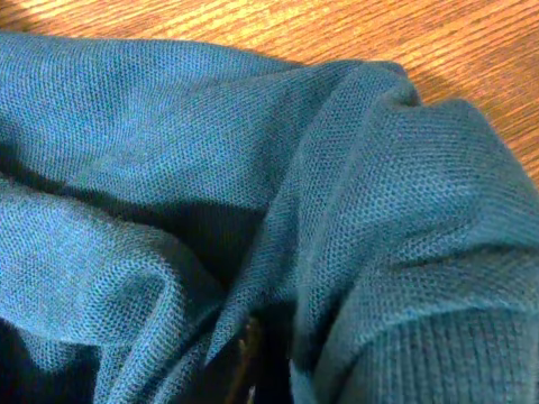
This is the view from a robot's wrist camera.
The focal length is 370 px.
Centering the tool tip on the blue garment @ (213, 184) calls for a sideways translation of 0.031 m left.
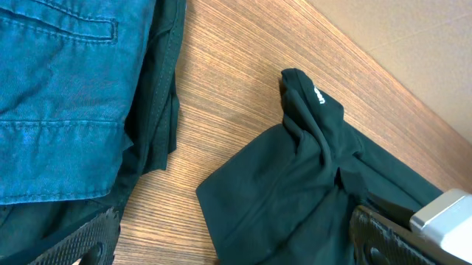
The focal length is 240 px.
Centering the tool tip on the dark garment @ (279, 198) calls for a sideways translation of 0.049 m right.
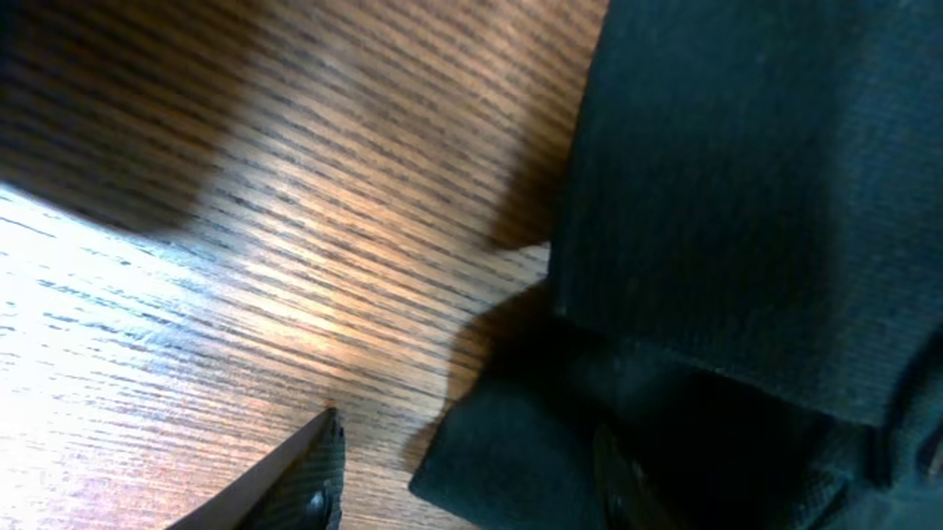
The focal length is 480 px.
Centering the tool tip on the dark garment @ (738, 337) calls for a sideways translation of 0.046 m right.
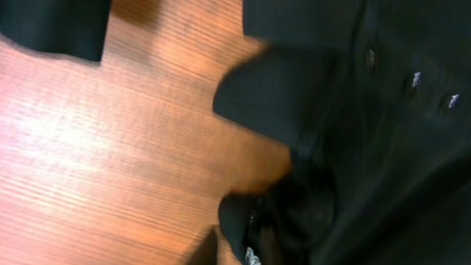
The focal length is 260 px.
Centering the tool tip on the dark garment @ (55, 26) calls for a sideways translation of 0.073 m left.
